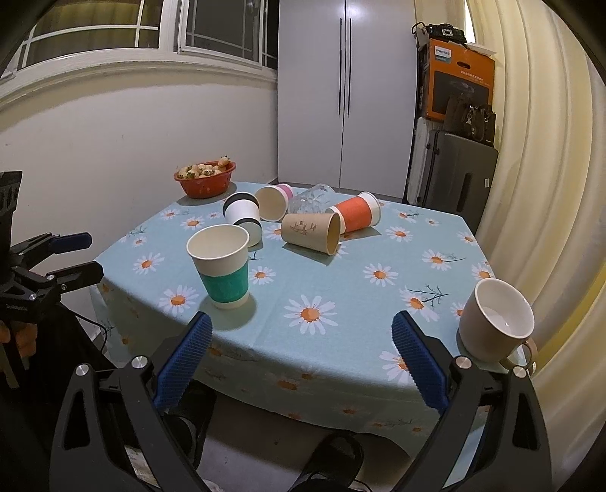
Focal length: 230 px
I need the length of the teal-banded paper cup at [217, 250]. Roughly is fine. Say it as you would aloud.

Ten centimetres

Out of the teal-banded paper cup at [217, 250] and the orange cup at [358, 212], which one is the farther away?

The orange cup

